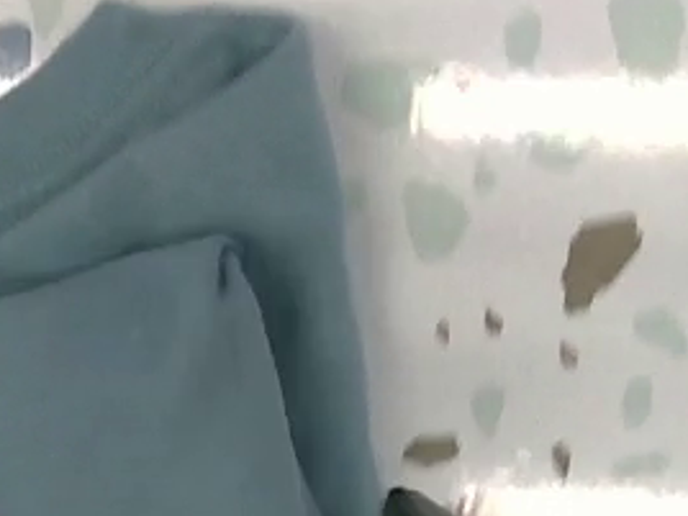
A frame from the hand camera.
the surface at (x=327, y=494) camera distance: 24 centimeters
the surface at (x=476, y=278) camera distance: 25 centimeters
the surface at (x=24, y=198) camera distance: 24 centimeters
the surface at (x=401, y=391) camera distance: 25 centimeters
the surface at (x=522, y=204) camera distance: 25 centimeters
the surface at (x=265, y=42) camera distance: 23 centimeters
